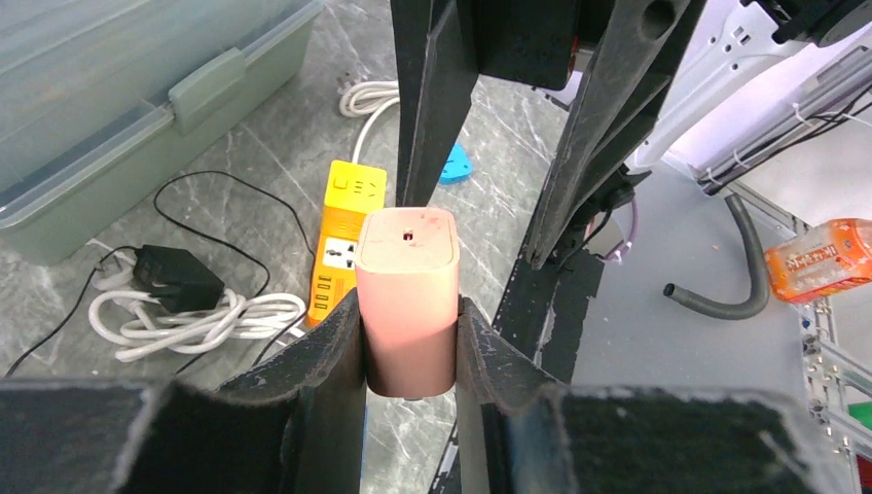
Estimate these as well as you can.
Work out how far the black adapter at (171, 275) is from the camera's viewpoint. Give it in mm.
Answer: 388 millimeters
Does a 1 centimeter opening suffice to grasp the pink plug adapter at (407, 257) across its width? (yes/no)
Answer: no
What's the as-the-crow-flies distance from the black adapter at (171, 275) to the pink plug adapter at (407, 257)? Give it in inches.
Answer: 14.0 inches
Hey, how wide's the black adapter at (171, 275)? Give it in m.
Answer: 0.053 meters
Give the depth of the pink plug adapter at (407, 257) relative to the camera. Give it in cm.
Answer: 11.3 centimeters
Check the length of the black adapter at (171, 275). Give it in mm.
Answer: 88 millimeters
